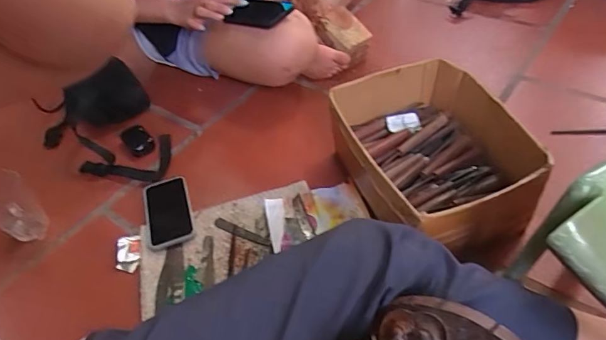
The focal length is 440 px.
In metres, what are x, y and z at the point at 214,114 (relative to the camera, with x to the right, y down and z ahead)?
(-0.200, -0.125, 1.017)

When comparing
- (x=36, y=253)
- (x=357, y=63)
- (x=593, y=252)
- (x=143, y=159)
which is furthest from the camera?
(x=357, y=63)

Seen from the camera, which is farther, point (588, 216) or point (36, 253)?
point (36, 253)

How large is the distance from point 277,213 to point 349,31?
0.491 meters

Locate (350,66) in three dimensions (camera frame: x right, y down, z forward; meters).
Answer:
(0.115, -0.246, 1.048)

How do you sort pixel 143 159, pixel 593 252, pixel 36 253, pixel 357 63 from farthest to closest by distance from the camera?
1. pixel 357 63
2. pixel 143 159
3. pixel 36 253
4. pixel 593 252

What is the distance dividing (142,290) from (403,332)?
1.494 feet

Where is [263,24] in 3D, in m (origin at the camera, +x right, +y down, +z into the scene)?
(-0.074, -0.281, 0.863)

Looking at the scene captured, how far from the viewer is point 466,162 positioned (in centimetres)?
72.2

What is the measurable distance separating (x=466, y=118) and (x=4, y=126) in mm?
954

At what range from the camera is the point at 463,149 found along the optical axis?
741 mm

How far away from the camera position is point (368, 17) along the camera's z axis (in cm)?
132.9

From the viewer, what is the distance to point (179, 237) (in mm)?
751

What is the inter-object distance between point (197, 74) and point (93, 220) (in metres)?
0.421

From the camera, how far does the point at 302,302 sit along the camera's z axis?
41.0 cm

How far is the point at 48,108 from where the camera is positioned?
102.5 centimetres

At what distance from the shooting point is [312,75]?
1.044 meters

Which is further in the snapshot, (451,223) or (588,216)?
(451,223)

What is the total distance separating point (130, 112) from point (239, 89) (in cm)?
24.8

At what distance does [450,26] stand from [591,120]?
1.550 ft

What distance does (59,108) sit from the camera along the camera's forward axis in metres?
1.041

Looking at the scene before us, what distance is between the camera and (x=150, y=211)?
794 mm
